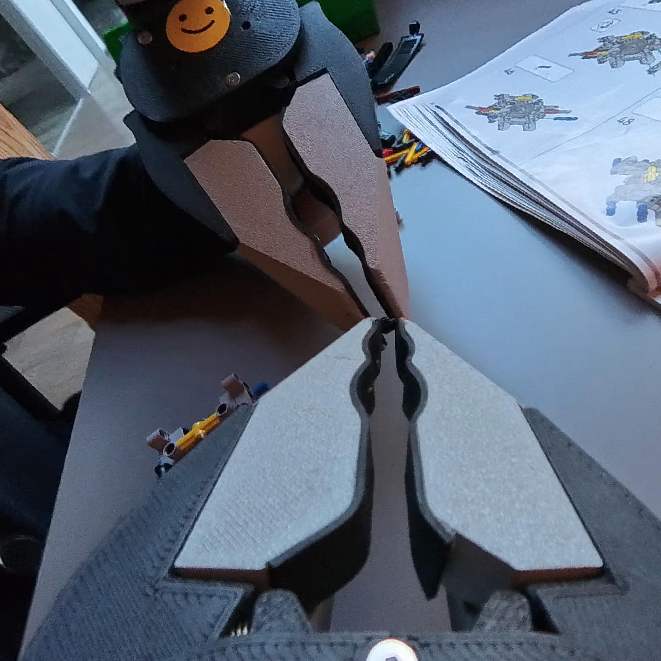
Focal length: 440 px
The spot at (605, 68) is at a depth of twenty-nine centimetres.
Measured point to point, the spot at (341, 343) and the spot at (499, 105) are twenty-nine centimetres apart.
In camera coordinates, the spot at (272, 252) has a depth of sixteen centimetres.
